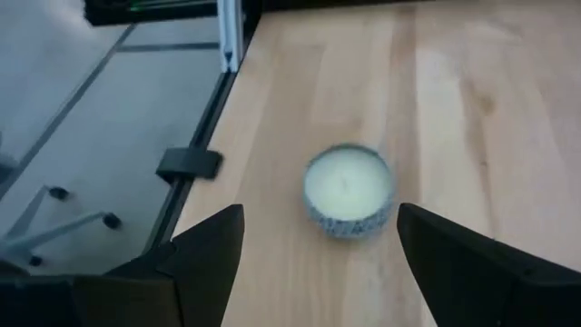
Subtracting the depth of the point at <482, 251> from that of the point at <391, 114> gives 0.17 metres.
Subtracting the depth of the point at <440, 302> from that of the point at <291, 279> gives 0.10 metres.
Subtracting the depth of the point at <349, 242> from that of the point at <397, 140> gives 0.03 metres.
Seen from the camera, the point at <260, 309> lies at a depth of 0.18 metres.
In the real scene, the point at <391, 114> and the point at <260, 309> are separated by 0.17 metres, point to point.
Measured point to point, the point at <482, 251> and the point at <397, 140> are 0.16 metres apart.
